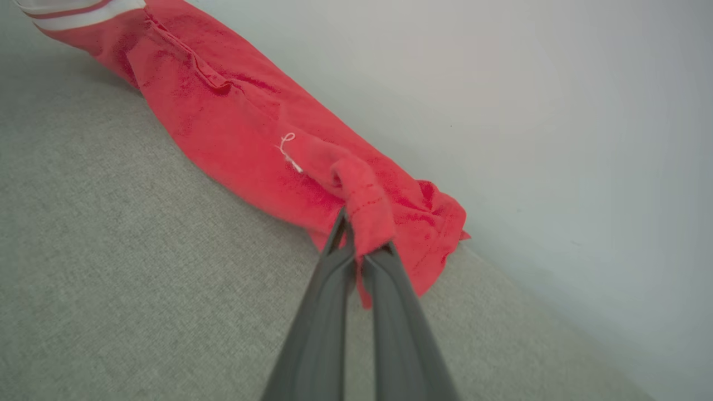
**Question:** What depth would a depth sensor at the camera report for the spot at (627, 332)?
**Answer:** approx. 33.8 cm

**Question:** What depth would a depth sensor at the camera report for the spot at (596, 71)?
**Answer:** approx. 23.1 cm

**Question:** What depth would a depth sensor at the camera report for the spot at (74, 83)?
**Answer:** approx. 23.9 cm

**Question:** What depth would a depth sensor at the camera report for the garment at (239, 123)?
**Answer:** approx. 21.9 cm

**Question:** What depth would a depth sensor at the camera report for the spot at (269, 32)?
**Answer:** approx. 44.8 cm

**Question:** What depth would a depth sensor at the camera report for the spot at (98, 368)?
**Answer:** approx. 13.5 cm

